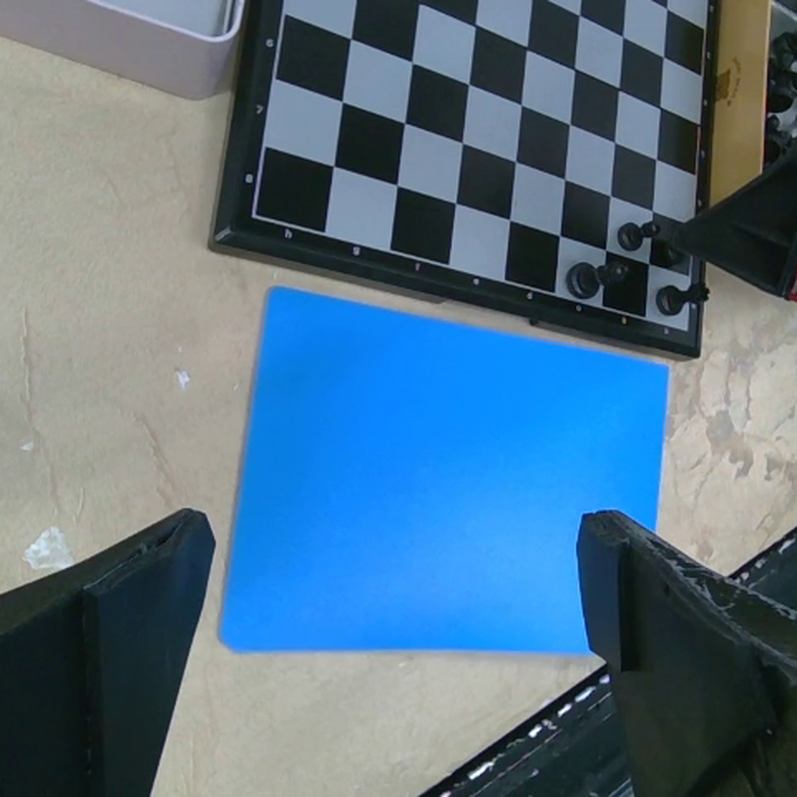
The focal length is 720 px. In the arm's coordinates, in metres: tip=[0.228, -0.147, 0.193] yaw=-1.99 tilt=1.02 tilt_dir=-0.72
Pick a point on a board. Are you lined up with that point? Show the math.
Board: pixel (467, 132)
Spot straight below the gripper: (234, 505)
Error right in the image ≈ 0.101 m
Error up in the image ≈ 0.184 m
Image right, in the arm's axes = (cos(yaw), sin(yaw)) = (cos(-1.99), sin(-1.99)) = (-0.407, -0.913)
Image up, in the arm's axes = (-sin(yaw), cos(yaw)) = (0.913, -0.407)
Move = error right × image right + error up × image up = 0.101 × (-0.407, -0.913) + 0.184 × (0.913, -0.407) = (0.127, -0.167) m
Target = tip + move = (0.228, -0.147) + (0.127, -0.167) = (0.355, -0.314) m
Length of the move = √(0.127² + (-0.167)²) = 0.210 m
Lined up (within 0.02 m)? 0.210 ≥ 0.02, so no
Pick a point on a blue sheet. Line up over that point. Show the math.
Blue sheet: pixel (447, 435)
Spot straight below the gripper: (234, 505)
Error right in the image ≈ 0.100 m
Error up in the image ≈ 0.034 m
Image right, in the arm's axes = (cos(yaw), sin(yaw)) = (cos(-1.99), sin(-1.99)) = (-0.407, -0.913)
Image up, in the arm's axes = (-sin(yaw), cos(yaw)) = (0.913, -0.407)
Move = error right × image right + error up × image up = 0.100 × (-0.407, -0.913) + 0.034 × (0.913, -0.407) = (-0.010, -0.105) m
Target = tip + move = (0.228, -0.147) + (-0.010, -0.105) = (0.218, -0.252) m
Length of the move = √((-0.010)² + (-0.105)²) = 0.105 m
Already lined up (within 0.02 m)? 0.105 ≥ 0.02, so no
